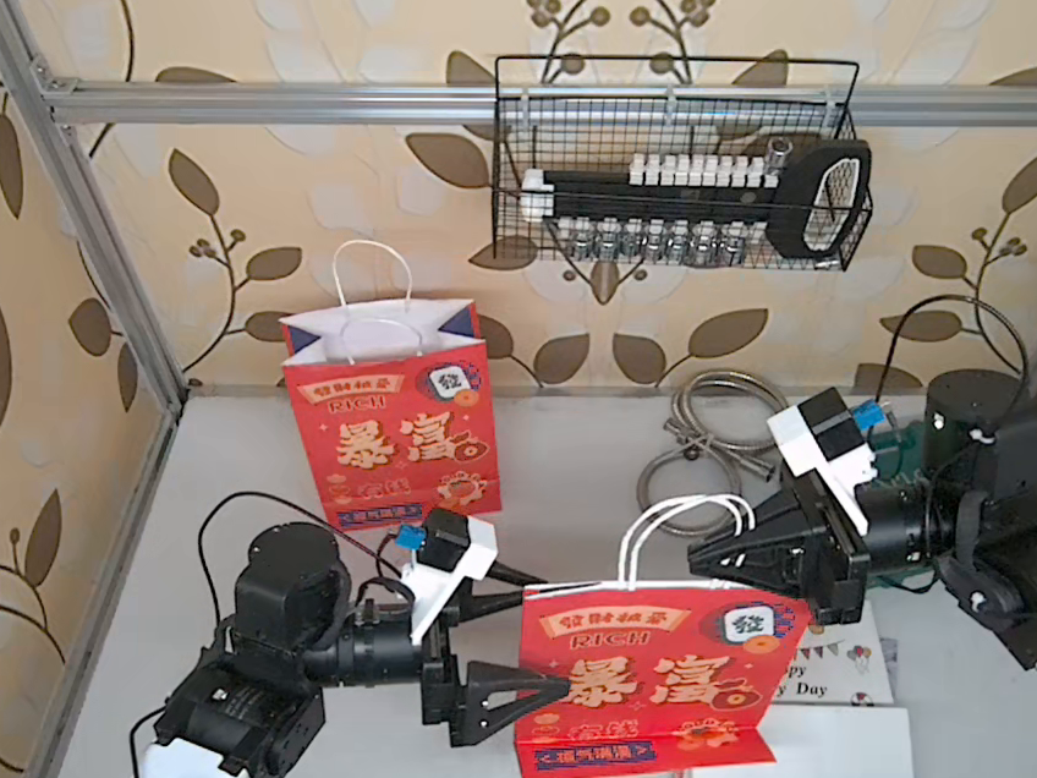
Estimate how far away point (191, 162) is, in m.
1.003
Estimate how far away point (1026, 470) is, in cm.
53.3
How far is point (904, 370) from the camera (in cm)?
124.1
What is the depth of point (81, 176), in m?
0.996
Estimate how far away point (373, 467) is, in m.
1.015
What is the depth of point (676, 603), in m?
0.626
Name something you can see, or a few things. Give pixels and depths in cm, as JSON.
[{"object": "black socket set holder", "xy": [813, 200], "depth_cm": 85.2}]
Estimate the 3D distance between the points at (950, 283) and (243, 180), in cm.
86.2
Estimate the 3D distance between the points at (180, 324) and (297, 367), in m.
0.384
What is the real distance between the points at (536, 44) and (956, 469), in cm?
61.4
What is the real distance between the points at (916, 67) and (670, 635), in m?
0.656
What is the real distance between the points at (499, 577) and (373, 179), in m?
0.553
